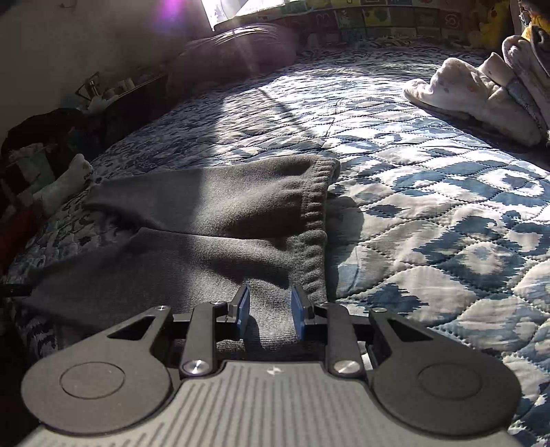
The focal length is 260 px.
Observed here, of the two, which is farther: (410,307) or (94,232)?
(94,232)

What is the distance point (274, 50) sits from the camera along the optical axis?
3.458ft

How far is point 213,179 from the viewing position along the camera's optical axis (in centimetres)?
29.8

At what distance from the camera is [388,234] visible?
18.5 cm

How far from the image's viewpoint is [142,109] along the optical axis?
4.443ft

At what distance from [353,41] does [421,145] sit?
1.55m

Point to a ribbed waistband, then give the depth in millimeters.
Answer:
[315, 220], 197 millimeters

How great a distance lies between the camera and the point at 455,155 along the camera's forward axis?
9.39 inches

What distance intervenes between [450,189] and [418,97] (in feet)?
0.85

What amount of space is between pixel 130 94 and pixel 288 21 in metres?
1.13

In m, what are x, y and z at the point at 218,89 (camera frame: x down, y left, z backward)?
(-0.695, 0.258, -1.093)

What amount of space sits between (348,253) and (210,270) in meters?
0.11

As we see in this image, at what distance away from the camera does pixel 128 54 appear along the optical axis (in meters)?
1.68

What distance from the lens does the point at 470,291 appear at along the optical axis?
12.7cm

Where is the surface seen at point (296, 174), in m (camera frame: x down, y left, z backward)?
(-0.057, -0.024, -0.248)

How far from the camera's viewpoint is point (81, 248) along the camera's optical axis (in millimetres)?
310

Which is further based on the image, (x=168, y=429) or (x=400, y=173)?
(x=400, y=173)

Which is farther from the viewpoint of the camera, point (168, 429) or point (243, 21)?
point (243, 21)
